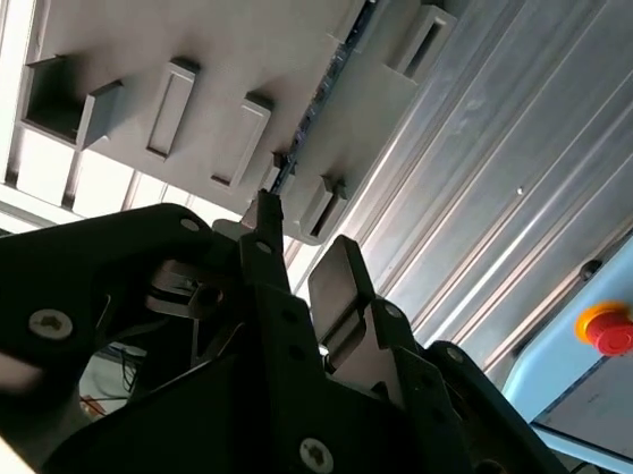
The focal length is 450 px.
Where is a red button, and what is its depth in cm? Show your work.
Position in the image: (608, 331)
Endpoints: (609, 312), (609, 355)
Apparent size = 355 − 312 = 43 px
Real size ≈ 2.9 cm
Distance = focal length × real size ÷ apparent size = 450 × 2.9 ÷ 43 = 30.3 cm
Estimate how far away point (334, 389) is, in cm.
8.2
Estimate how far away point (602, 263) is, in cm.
30.6
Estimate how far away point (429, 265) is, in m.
0.33
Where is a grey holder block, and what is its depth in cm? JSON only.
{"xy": [64, 118], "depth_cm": 26.2}
